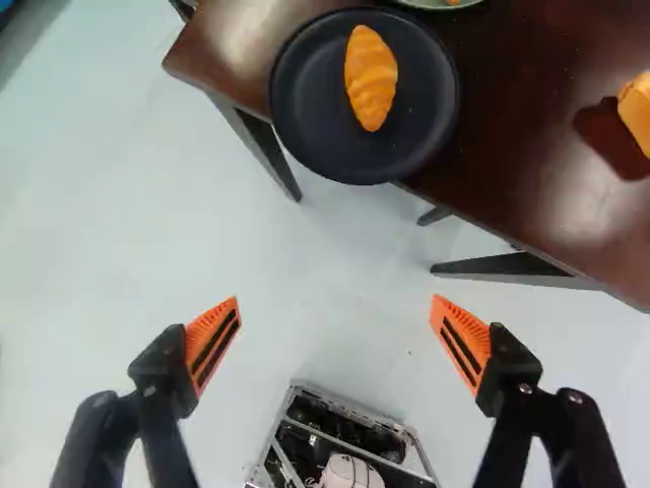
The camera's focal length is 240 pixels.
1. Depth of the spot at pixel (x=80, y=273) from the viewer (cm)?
Roughly 107.3cm from the viewpoint.
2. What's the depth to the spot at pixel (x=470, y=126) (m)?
About 0.333m.
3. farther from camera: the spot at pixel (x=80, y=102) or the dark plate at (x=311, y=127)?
The spot at pixel (x=80, y=102) lies farther out.
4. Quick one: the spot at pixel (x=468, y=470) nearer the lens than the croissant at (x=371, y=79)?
no
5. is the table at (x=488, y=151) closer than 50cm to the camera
yes
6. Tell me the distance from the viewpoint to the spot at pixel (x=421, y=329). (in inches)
I'd say 39.5in.
